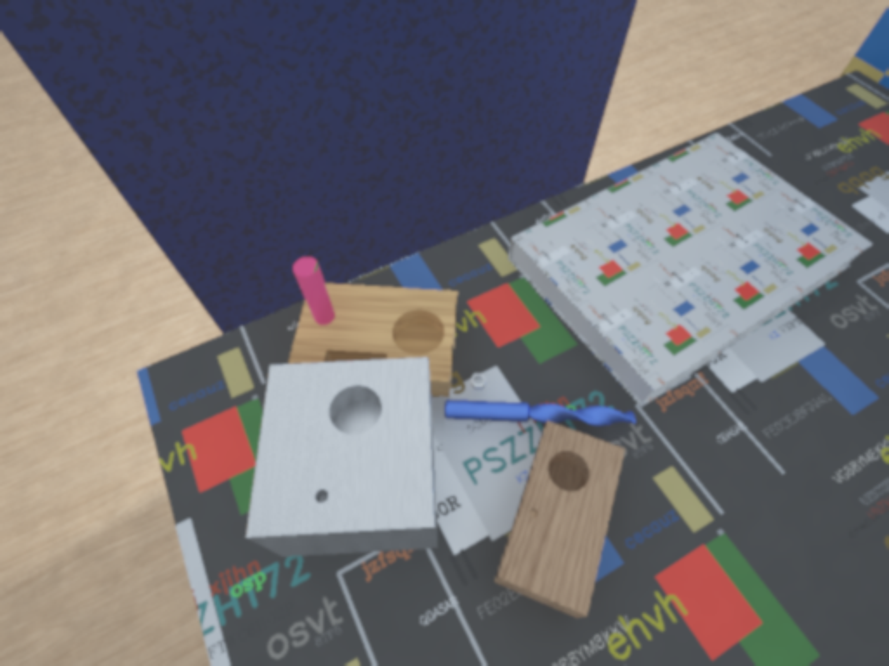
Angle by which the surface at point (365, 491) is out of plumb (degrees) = 90
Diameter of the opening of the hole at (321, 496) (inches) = 0.3
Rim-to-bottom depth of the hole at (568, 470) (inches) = 0.8
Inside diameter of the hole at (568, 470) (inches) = 1.0
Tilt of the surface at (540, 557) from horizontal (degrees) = 0
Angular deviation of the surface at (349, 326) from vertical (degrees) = 90
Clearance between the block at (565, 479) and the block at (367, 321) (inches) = 2.6
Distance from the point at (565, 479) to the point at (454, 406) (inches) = 3.3
